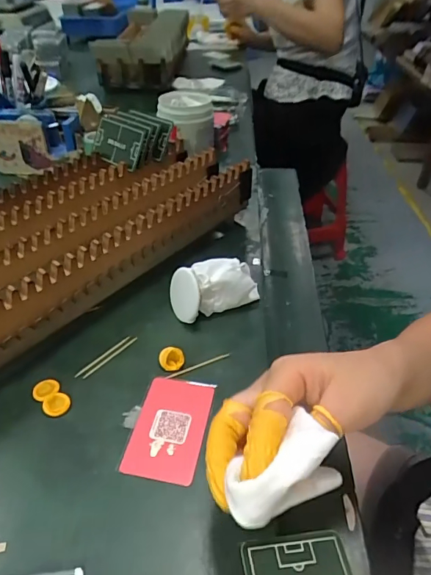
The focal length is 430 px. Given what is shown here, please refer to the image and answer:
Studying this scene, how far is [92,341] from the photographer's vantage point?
40.0cm

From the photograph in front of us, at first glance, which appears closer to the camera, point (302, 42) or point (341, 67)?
point (302, 42)

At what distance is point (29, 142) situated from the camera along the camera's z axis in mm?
609

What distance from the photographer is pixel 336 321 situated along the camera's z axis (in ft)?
4.960

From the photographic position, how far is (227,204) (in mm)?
514

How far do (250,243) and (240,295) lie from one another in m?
0.121

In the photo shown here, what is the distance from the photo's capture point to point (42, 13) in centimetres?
135.3

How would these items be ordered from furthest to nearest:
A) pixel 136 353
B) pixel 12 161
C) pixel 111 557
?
pixel 12 161
pixel 136 353
pixel 111 557

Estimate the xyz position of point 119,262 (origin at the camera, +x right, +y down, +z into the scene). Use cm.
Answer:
(-9.4, -2.4, 41.8)

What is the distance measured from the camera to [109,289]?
41.9cm

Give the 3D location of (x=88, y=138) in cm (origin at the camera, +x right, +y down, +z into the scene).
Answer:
(-17.8, -20.9, 60.1)

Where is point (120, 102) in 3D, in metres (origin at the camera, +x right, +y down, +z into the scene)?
(-0.234, -0.452, 1.048)

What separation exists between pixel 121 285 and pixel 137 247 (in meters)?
0.042

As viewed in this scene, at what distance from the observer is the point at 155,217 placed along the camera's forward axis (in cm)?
43.2

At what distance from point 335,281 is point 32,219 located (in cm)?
133.9

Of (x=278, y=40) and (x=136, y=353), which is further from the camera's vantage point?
(x=278, y=40)

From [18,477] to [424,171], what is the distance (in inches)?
91.74

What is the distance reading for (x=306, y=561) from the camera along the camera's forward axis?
0.211m

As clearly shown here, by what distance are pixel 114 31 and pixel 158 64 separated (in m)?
0.388

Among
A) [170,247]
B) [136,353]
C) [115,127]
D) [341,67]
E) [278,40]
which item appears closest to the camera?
[136,353]

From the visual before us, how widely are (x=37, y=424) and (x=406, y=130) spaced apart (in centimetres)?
272.8

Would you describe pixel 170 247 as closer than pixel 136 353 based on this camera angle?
No

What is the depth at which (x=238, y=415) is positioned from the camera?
25.8cm
